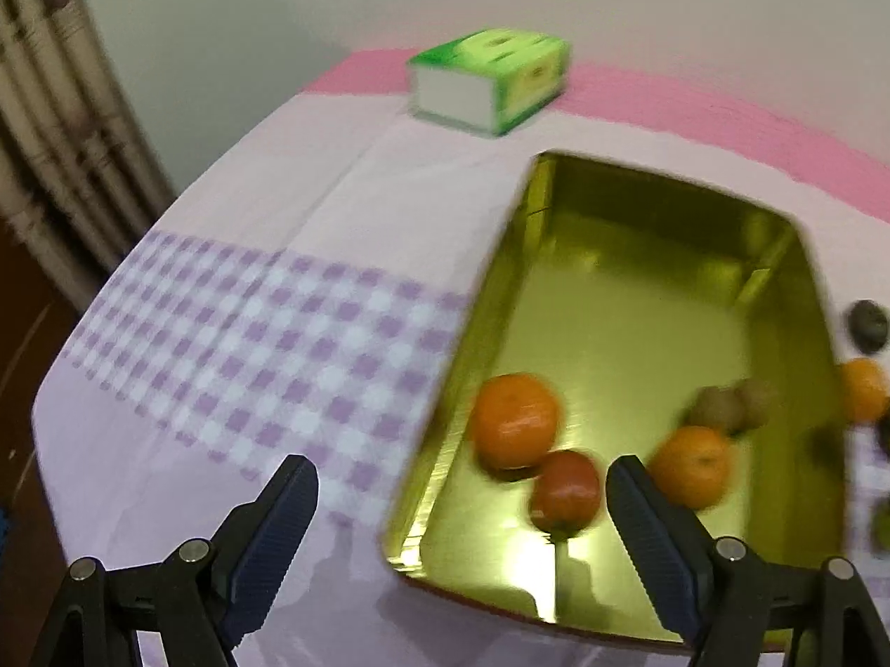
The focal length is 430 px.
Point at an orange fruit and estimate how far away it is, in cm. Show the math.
Position in the image: (513, 424)
Opposite edges: (514, 373), (514, 468)
Size in the image = 468 − 373 = 95 px
Actual size ≈ 3.8 cm
Distance from the camera = focal length × actual size / size in the image = 430 × 3.8 / 95 = 17.2 cm
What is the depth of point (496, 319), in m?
0.227
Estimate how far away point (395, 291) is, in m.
0.246
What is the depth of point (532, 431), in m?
0.164
